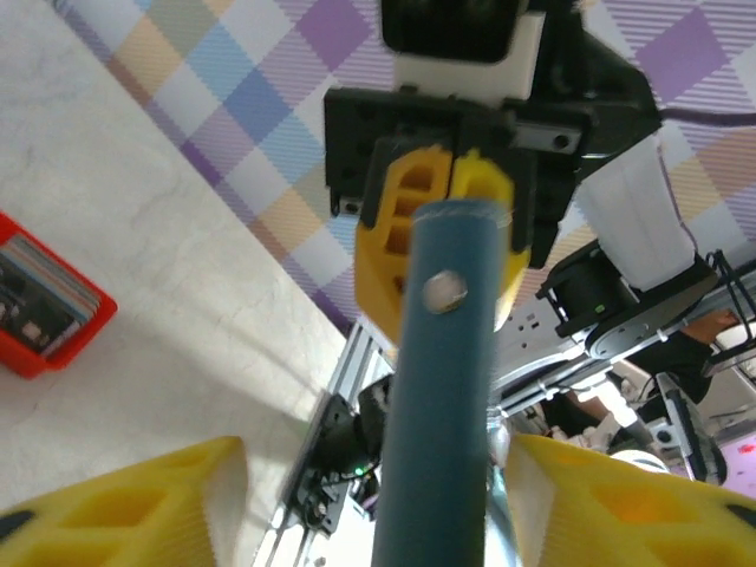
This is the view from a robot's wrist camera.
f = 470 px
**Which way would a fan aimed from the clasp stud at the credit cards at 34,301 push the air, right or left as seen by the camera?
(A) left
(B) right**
(A) left

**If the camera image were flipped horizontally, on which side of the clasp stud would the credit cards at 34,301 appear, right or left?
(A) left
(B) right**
(B) right

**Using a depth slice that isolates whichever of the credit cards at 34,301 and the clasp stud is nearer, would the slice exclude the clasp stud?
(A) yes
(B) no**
(B) no

